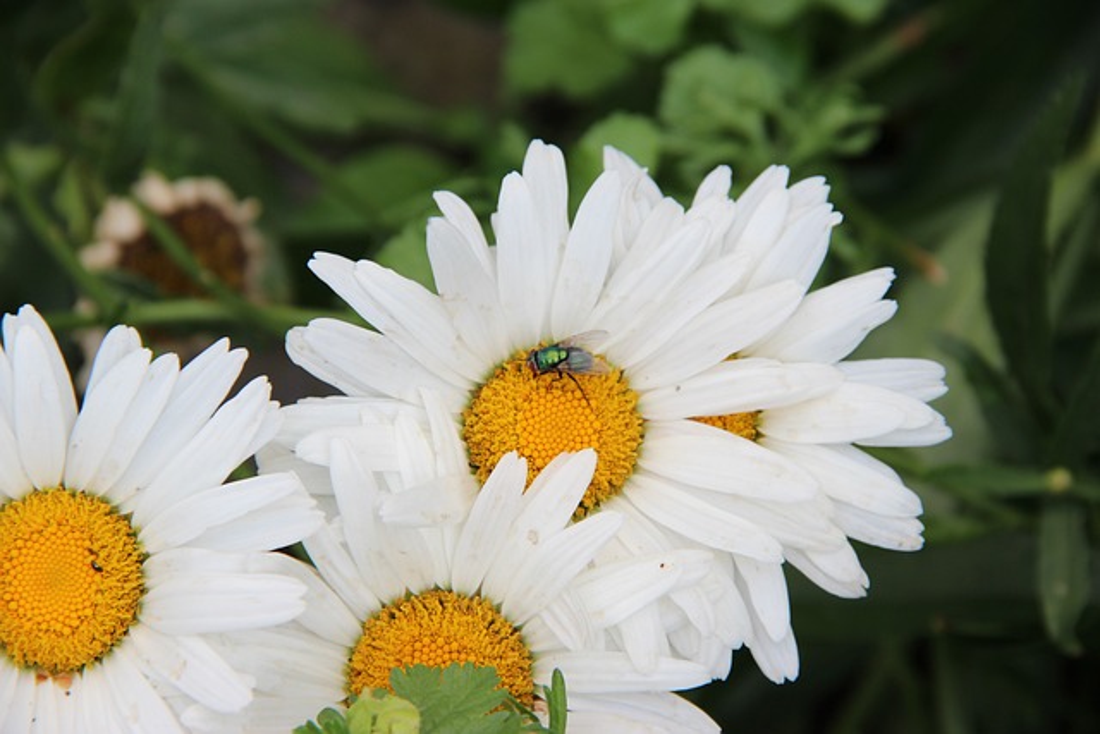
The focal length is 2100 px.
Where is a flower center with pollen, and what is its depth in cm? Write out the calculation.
Location: (556, 423)
Edges: (466, 409), (641, 437)
Size in the image = √((641 − 466)² + (437 − 409)²) = 177 px
Actual size ≈ 2.4 cm
Depth = focal length × actual size ÷ size in the image = 2100 × 2.4 ÷ 177 = 28.5 cm
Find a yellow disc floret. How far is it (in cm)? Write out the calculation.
Location: (440, 642)
Edges: (360, 638), (526, 647)
Size in the image = √((526 − 360)² + (647 − 638)²) = 166 px
Actual size ≈ 2.2 cm
Depth = focal length × actual size ÷ size in the image = 2100 × 2.2 ÷ 166 = 27.8 cm
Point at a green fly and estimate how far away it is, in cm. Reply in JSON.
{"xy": [569, 358], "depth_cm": 27.5}
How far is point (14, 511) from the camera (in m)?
0.277
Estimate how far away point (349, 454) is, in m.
0.266
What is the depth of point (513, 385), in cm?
28.1
